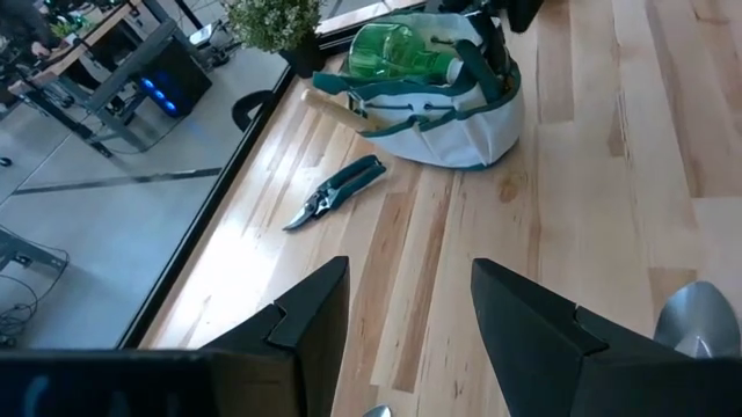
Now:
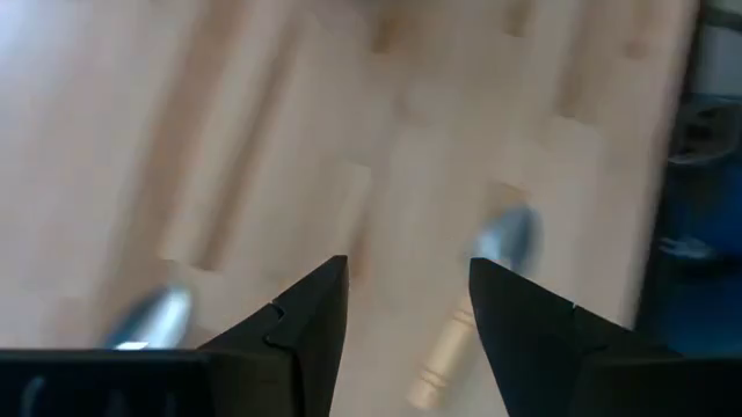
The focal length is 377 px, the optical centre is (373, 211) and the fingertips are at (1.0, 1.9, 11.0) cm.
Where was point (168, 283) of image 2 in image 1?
[379, 404]
